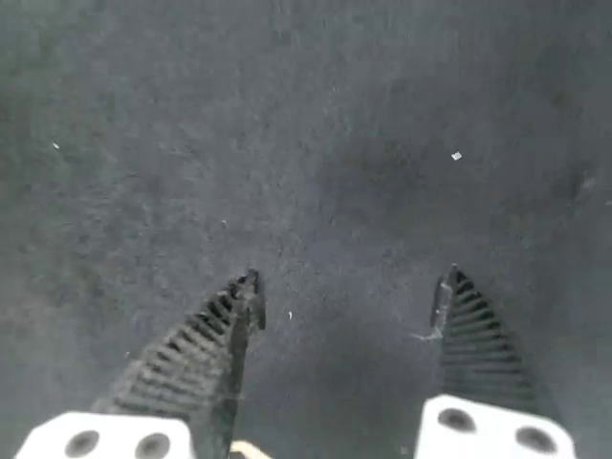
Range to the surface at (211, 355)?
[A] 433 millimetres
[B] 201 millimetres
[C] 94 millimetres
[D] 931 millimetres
[C]
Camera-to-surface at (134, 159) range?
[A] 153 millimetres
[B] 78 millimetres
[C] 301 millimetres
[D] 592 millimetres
[A]
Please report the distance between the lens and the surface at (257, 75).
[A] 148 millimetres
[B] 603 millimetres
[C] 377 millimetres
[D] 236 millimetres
[A]
